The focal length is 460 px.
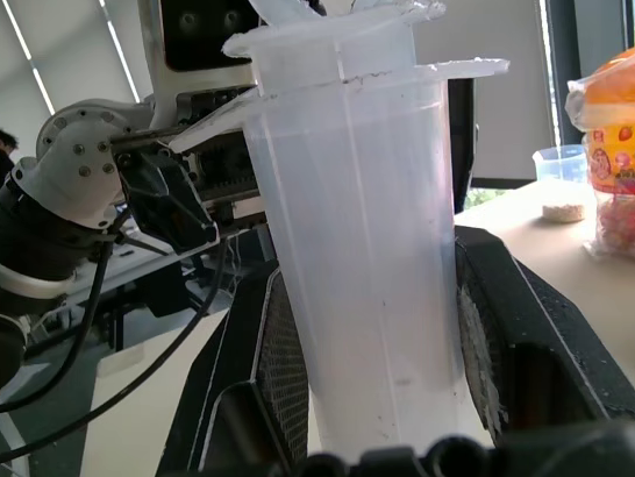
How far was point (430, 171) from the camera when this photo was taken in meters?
0.073

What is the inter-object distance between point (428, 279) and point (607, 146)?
1.366 ft

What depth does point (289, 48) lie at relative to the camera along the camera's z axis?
6.8 cm

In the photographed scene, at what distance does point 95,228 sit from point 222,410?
0.241 m

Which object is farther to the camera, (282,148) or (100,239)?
(100,239)

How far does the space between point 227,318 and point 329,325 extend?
18 millimetres

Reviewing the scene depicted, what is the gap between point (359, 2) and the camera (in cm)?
7.3

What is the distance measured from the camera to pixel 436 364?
0.279ft

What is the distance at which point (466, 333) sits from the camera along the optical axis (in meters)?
0.081

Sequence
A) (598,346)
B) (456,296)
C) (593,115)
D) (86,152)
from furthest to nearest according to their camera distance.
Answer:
(593,115) > (86,152) > (456,296) > (598,346)

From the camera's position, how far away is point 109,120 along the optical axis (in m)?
0.226

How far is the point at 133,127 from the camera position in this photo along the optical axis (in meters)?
0.228

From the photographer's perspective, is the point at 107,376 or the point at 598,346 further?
the point at 107,376

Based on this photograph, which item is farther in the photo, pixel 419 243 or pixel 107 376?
pixel 107 376

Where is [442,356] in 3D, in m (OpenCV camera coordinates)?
(0.023, 0.022, 0.085)

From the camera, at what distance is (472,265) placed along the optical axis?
0.246 feet

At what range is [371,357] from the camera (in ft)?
0.271

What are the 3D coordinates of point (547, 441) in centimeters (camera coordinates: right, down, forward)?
(2.8, 2.5, 5.5)

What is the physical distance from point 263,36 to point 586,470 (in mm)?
71

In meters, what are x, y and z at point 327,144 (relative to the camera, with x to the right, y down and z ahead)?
(0.002, -0.014, 0.069)

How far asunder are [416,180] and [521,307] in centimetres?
2.4

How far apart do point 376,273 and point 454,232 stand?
0.018 m

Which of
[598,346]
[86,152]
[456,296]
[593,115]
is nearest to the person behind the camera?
[598,346]
